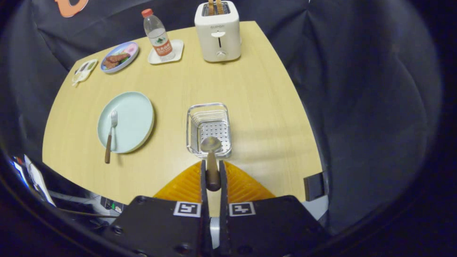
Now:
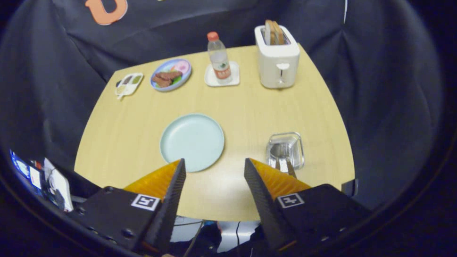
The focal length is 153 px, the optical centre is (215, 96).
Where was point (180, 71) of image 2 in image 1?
[128, 53]
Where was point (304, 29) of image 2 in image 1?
[264, 9]
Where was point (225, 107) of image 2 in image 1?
[162, 84]
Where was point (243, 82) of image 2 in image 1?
[185, 58]
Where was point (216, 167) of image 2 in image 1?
[146, 148]
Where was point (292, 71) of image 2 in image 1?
[233, 42]
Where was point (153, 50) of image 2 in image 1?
[110, 37]
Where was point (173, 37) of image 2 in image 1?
[128, 23]
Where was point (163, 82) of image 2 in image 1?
[111, 65]
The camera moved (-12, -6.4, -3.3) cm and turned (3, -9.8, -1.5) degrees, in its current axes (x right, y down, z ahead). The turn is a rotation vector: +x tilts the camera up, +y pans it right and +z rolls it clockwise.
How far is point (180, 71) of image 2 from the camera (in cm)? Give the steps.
In image 1: (128, 53)
Lens distortion: too large to triangulate
Depth: about 67.0 cm
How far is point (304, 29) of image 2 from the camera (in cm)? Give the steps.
In image 1: (264, 9)
Lens distortion: too large to triangulate
Depth: about 66.4 cm
